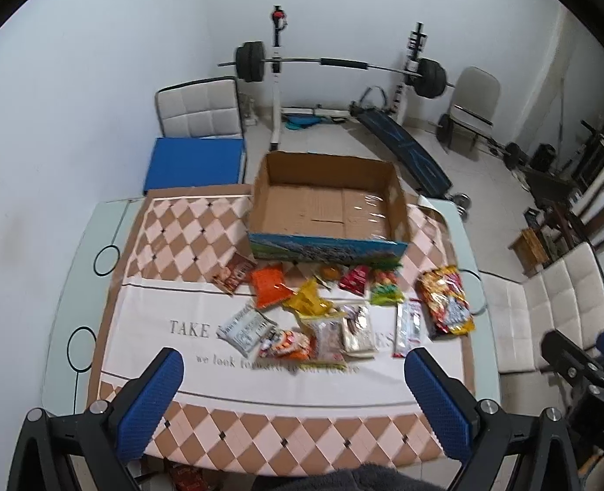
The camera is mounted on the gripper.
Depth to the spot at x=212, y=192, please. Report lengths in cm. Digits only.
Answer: 62.9
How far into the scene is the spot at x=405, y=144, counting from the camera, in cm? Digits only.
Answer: 170.2
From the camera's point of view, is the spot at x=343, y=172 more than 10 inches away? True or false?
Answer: True
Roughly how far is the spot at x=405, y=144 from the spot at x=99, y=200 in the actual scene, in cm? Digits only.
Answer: 180.0
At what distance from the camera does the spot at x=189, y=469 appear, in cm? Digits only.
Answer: 70.6
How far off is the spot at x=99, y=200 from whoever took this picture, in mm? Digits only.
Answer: 697
